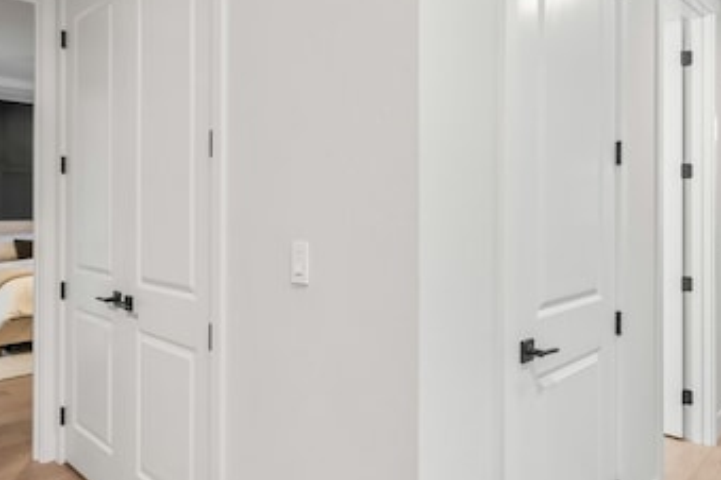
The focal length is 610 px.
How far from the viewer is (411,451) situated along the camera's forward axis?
1.43 meters

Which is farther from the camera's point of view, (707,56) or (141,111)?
(707,56)

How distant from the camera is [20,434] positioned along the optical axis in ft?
12.0

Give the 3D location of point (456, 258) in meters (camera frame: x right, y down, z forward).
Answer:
(0.24, 0.04, 1.49)

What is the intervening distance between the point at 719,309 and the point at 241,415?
2.72 metres

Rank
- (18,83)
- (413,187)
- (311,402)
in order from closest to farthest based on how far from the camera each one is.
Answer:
(413,187), (311,402), (18,83)

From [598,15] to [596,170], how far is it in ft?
1.78

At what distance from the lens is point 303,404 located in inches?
67.8

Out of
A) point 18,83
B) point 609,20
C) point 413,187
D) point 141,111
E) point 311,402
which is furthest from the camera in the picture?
point 18,83

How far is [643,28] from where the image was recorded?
2.34 metres

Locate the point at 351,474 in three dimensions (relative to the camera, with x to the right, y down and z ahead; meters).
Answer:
(-0.02, 0.58, 1.59)

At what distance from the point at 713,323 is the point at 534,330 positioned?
6.49 feet

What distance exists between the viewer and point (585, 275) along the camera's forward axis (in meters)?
2.02

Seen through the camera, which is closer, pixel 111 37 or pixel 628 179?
pixel 628 179

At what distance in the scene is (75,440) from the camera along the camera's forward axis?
3.14m

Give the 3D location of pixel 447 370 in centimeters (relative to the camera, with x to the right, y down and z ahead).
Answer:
(21, 31, 148)

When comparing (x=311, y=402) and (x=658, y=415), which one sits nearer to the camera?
(x=311, y=402)

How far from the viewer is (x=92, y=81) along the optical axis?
2.84m

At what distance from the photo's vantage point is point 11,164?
23.3 feet

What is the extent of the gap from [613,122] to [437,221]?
1099 millimetres

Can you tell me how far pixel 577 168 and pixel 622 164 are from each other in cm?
33

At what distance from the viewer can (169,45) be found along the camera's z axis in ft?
7.46

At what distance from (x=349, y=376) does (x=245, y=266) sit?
53 centimetres
